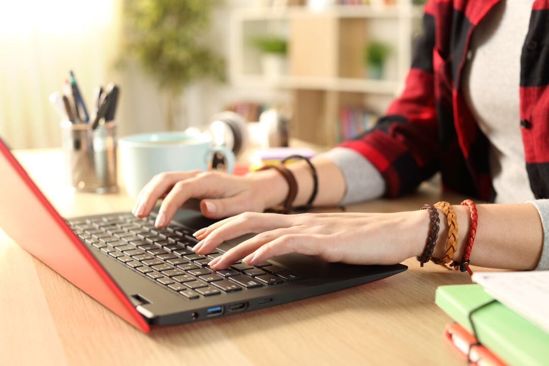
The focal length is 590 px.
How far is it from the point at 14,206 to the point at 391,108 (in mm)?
714

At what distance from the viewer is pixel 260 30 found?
3.89m

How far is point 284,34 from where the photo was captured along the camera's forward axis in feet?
12.9

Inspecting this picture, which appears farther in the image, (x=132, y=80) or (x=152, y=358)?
(x=132, y=80)

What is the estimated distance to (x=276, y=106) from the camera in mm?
3695

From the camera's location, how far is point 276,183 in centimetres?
88

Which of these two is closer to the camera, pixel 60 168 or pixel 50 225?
pixel 50 225

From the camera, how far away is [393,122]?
1042 mm

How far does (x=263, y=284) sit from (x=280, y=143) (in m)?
0.84

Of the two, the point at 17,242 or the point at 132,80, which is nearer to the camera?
the point at 17,242

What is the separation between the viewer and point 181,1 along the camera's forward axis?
11.8 ft

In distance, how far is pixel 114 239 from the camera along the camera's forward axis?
0.70 meters

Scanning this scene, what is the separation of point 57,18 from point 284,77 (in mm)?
1388

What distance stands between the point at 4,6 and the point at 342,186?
117 inches

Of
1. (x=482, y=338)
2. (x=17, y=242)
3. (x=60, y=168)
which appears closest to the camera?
(x=482, y=338)

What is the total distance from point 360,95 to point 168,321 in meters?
3.19

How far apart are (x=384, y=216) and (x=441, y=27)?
0.49 meters

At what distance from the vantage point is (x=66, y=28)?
3.51 metres

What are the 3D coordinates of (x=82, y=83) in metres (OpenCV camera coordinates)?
(-1.19, -0.62, 3.66)

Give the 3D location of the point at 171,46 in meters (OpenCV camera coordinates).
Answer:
(-0.63, -0.84, 3.60)

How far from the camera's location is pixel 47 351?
1.47 ft

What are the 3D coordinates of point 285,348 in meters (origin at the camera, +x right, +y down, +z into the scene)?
(0.01, 0.13, 0.45)

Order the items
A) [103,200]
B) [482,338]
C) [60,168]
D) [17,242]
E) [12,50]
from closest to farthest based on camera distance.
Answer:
[482,338] → [17,242] → [103,200] → [60,168] → [12,50]
